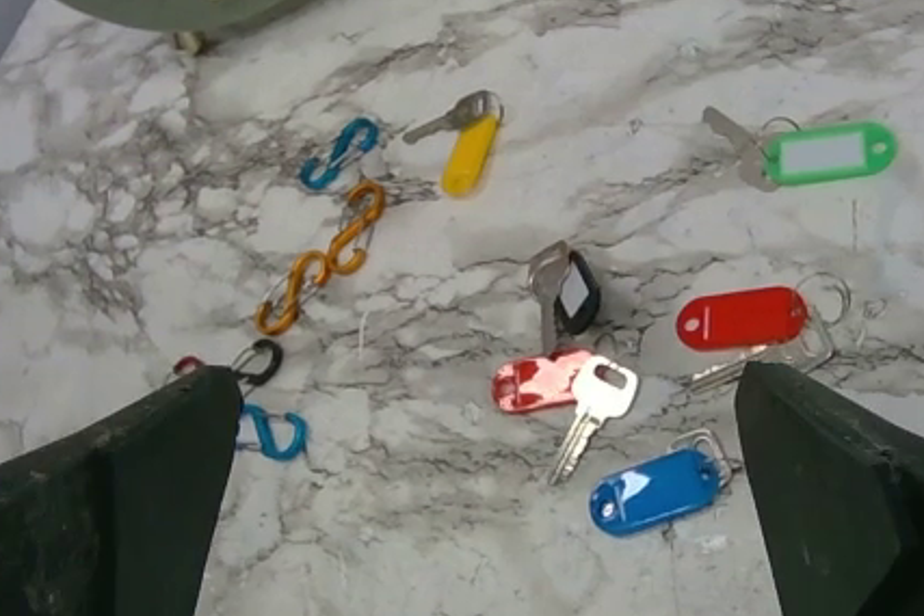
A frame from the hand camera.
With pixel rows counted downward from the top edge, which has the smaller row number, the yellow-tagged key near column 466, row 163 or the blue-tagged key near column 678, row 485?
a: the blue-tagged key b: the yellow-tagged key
b

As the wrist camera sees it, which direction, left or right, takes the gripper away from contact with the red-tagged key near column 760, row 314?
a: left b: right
a

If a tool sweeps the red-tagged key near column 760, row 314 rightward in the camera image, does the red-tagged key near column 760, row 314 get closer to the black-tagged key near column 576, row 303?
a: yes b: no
b

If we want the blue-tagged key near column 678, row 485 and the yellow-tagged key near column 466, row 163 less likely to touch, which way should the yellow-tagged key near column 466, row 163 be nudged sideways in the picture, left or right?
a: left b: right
a

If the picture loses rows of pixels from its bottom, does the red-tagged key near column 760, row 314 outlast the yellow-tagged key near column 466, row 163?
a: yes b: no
b

